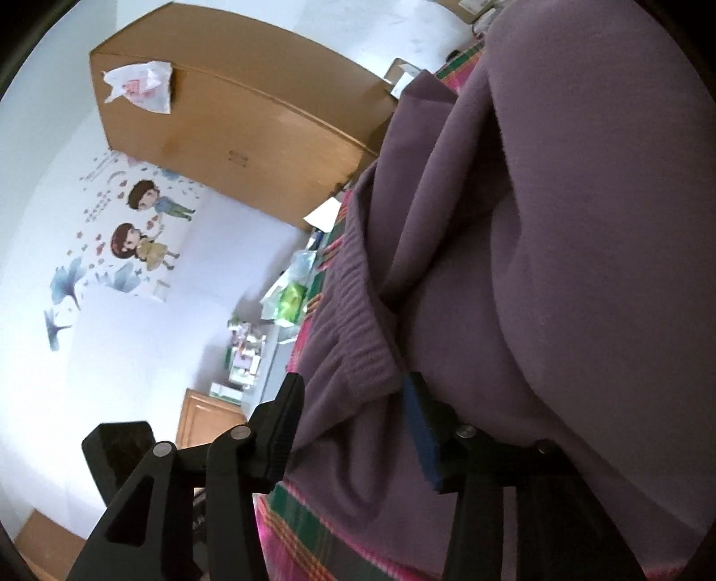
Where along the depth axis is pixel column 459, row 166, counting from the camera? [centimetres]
10.4 cm
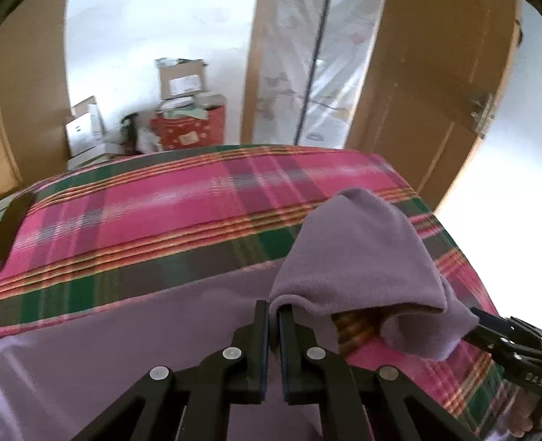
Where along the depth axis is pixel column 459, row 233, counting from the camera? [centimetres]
79.8 cm
